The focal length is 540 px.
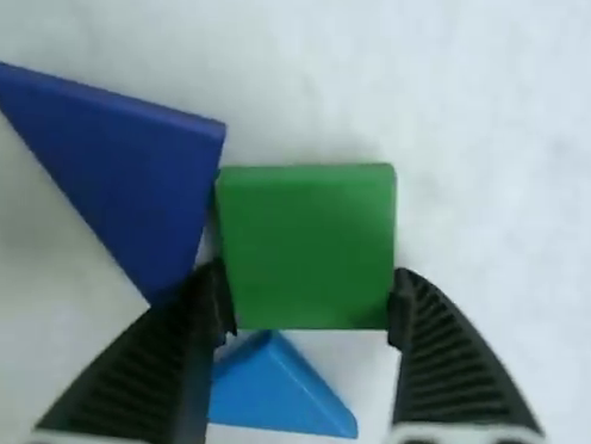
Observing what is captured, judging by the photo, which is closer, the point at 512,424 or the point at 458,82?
the point at 512,424

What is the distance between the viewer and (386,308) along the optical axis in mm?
113

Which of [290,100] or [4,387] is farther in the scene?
[4,387]

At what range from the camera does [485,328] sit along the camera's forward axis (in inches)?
4.93

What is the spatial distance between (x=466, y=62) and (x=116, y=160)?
0.069 meters

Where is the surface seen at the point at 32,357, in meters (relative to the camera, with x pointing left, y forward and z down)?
(0.065, 0.133, 0.033)

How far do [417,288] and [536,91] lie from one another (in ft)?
0.146

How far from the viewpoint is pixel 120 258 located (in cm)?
11.2

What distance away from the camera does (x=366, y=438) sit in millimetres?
141

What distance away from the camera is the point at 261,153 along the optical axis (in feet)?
0.358

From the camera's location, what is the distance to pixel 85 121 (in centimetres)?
9.9

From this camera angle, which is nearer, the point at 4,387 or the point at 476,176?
the point at 476,176

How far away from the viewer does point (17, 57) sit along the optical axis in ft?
0.336

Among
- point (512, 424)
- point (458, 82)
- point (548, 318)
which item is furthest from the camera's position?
point (548, 318)

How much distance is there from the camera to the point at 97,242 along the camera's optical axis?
11.9 cm

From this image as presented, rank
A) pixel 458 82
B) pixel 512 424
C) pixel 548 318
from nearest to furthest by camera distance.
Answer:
1. pixel 512 424
2. pixel 458 82
3. pixel 548 318

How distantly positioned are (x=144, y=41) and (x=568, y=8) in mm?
77

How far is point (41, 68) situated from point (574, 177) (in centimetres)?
10.8

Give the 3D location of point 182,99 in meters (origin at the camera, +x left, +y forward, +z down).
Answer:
(0.022, 0.105, -0.024)

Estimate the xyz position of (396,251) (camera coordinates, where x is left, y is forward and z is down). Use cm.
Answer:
(-2.2, 11.8, 0.6)

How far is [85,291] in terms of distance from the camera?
0.410 feet

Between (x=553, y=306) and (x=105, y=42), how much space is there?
4.31 inches
